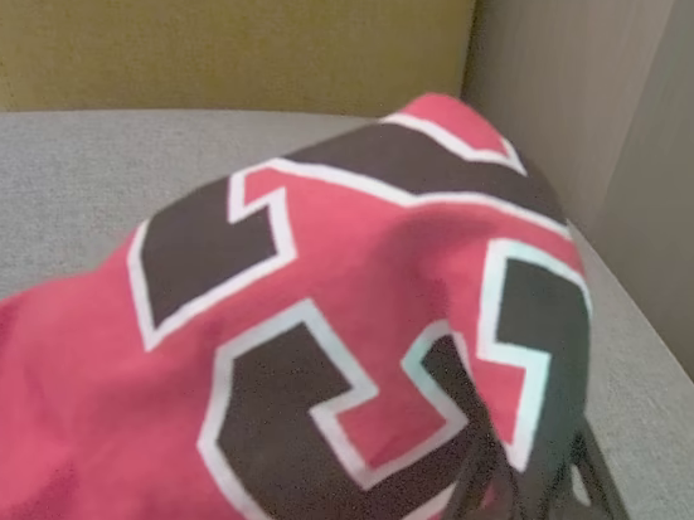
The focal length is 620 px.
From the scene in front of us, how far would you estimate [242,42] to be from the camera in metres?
0.419

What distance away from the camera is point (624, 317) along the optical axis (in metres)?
0.260

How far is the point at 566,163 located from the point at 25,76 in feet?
1.033

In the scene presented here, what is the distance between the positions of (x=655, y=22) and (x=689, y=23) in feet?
0.056

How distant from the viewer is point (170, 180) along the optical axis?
295 millimetres

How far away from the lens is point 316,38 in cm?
42.7

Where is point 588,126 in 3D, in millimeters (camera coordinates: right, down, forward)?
(142, -83, 368)

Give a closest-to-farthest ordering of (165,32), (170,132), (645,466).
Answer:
1. (645,466)
2. (170,132)
3. (165,32)

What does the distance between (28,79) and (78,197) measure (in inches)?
7.21

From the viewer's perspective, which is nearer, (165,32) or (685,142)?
(685,142)

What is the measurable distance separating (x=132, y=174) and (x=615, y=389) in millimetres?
215

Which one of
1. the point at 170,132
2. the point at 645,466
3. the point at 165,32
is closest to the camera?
the point at 645,466

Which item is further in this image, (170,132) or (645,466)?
(170,132)

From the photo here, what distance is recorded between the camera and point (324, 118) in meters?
0.381

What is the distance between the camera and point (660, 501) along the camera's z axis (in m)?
0.175

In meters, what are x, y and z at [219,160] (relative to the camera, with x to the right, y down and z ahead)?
(-0.054, -0.043, 0.317)

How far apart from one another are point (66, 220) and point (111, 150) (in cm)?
6.1

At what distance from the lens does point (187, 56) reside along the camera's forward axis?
0.418 m

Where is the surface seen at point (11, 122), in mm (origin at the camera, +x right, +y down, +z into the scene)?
(-140, -56, 328)

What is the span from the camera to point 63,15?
40.1cm

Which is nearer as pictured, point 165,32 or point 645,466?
point 645,466

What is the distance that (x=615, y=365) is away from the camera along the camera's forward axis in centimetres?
23.0

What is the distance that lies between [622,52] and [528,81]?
95 mm
